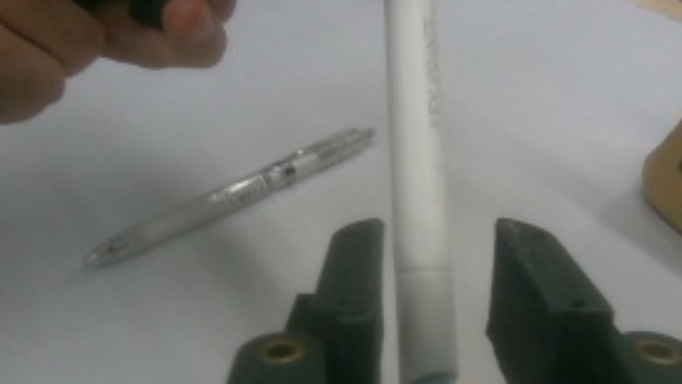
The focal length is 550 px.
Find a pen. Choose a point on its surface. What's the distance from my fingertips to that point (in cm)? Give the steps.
Where the fingertips would meet: at (433, 257), depth ≈ 11.2 cm
Pen: at (224, 202), depth ≈ 24.3 cm
Ahead = object depth - fingertip depth = 24.3 - 11.2 = 13.1 cm
Right of the fingertips ≈ -8.3 cm
Down from the fingertips ≈ -1.7 cm
Total distance = √(ahead² + right² + down²) = √(13.1² + (-8.3)² + (-1.7)²) = 15.6 cm
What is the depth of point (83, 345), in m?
0.196
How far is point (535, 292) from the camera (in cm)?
7.9
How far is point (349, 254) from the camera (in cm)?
9.4
